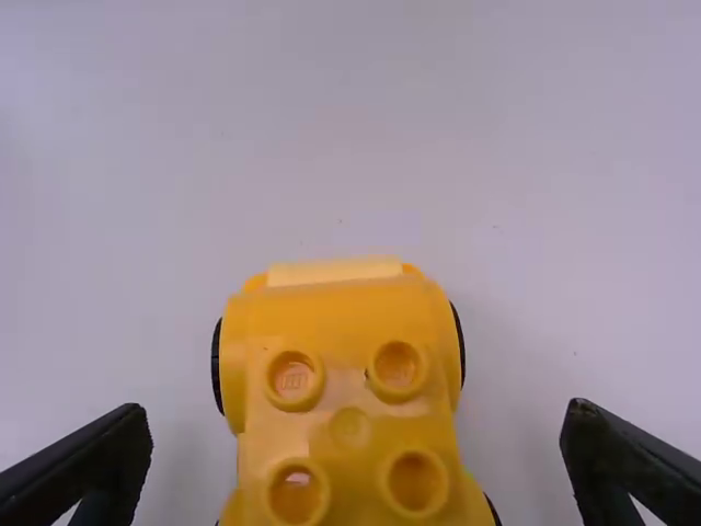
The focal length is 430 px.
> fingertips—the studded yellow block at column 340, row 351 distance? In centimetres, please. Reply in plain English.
From the end effector fingertips to the studded yellow block at column 340, row 351 it is 3.3 cm.
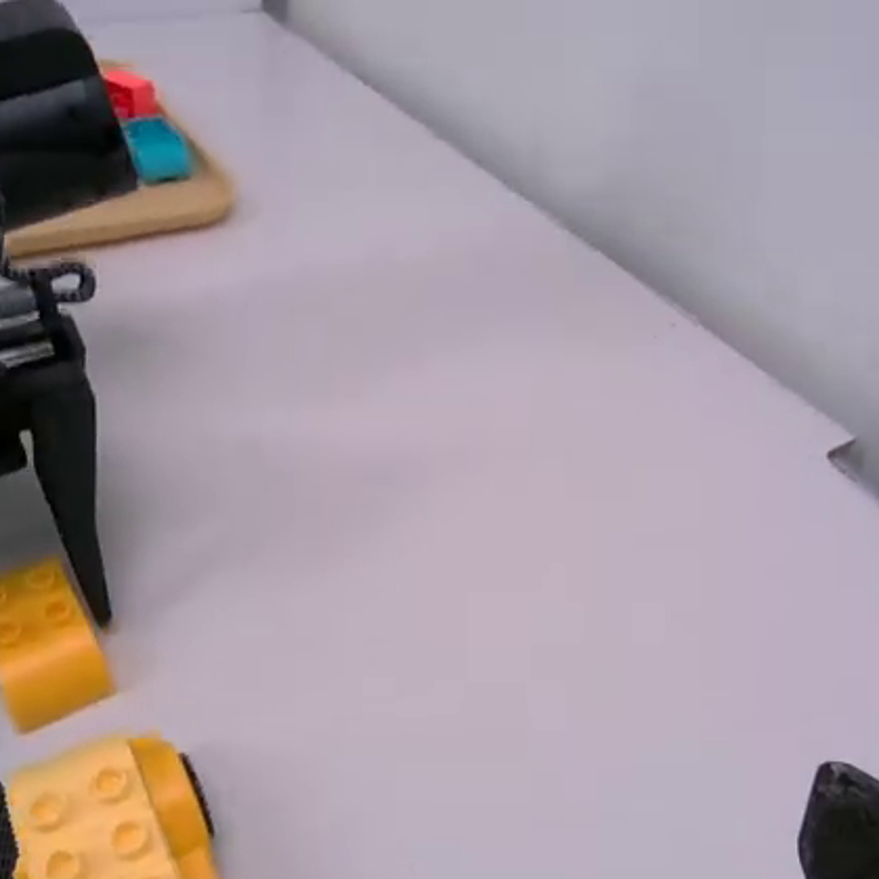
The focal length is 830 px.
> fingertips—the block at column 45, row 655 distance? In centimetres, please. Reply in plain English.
From the end effector fingertips to the block at column 45, row 655 it is 20.0 cm.
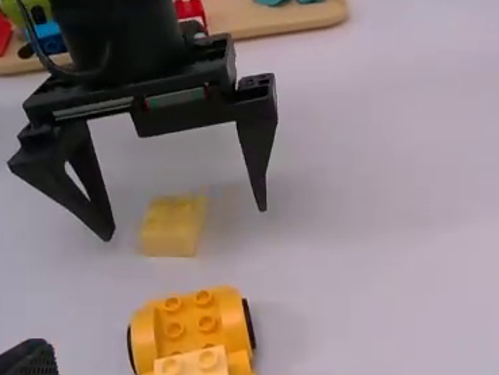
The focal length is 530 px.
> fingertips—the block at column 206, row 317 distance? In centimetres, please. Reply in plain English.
From the end effector fingertips to the block at column 206, row 317 it is 18.3 cm.
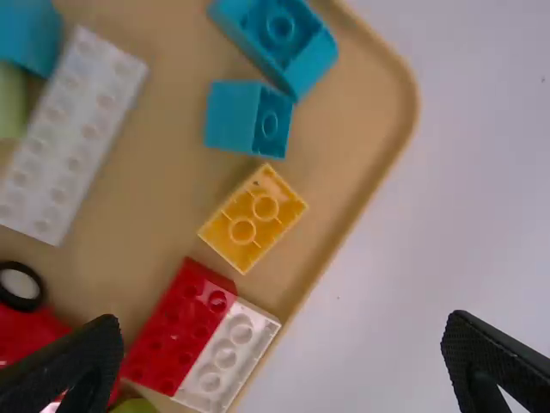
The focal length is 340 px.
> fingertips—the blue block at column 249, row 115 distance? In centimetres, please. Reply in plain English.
From the end effector fingertips to the blue block at column 249, row 115 it is 9.7 cm.
